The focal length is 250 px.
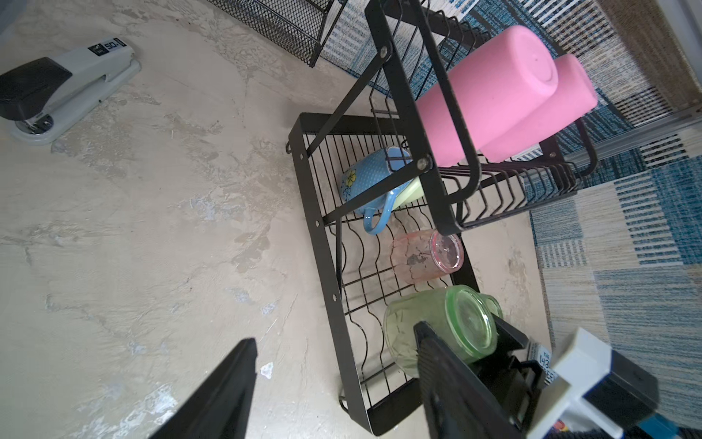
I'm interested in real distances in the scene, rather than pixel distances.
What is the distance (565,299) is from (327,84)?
81.1 centimetres

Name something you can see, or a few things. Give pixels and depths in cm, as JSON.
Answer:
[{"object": "dish rack", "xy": [308, 182], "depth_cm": 35.6}, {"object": "stapler", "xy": [69, 87], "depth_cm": 26.1}]

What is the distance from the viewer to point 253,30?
0.45m

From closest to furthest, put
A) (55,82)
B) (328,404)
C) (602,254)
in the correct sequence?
1. (55,82)
2. (328,404)
3. (602,254)

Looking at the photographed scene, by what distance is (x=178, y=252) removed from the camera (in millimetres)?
304

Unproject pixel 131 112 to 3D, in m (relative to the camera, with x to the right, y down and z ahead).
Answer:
(-0.271, -0.122, 0.319)

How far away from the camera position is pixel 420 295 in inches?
10.65

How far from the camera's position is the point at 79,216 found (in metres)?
0.27

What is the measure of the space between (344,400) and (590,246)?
74.4 centimetres

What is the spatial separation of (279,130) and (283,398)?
371mm

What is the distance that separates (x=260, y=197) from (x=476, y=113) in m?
0.29

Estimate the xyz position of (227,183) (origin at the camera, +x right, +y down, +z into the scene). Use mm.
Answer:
(-160, -40, 354)

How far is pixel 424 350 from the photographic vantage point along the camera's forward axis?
10.0cm

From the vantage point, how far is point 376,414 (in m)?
0.34

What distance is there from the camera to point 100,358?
0.25 metres

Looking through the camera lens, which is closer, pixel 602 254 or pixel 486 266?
pixel 486 266

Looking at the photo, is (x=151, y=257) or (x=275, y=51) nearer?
(x=151, y=257)

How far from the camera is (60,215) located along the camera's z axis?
0.26m
